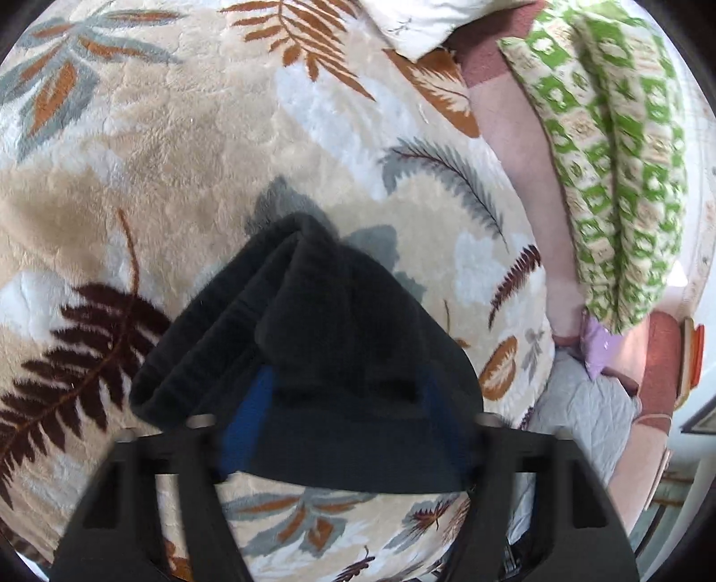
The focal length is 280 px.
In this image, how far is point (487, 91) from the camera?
0.249 m

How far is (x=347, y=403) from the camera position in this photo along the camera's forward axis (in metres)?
0.157

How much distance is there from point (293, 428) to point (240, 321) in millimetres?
72

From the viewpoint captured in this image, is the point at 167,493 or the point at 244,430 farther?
the point at 167,493

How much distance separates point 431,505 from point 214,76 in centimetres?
53.5

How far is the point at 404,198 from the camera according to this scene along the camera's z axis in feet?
0.690

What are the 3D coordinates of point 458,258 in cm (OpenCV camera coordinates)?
(11.5, -3.5, 26.1)

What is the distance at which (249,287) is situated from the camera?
0.135 meters

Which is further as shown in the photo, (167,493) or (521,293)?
(521,293)

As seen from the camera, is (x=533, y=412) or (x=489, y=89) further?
(x=533, y=412)

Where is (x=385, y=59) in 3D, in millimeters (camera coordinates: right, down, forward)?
(38, -216, 185)

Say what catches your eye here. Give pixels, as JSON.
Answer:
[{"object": "green-patterned pillow", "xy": [621, 156]}, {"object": "black pants", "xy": [313, 313]}, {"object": "white pillow", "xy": [425, 22]}]

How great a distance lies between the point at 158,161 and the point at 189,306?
0.077 m

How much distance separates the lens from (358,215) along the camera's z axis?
18.6cm

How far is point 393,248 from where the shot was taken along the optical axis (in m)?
0.208

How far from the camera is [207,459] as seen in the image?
0.059 metres

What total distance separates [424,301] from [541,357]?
0.513 metres

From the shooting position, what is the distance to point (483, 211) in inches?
11.60
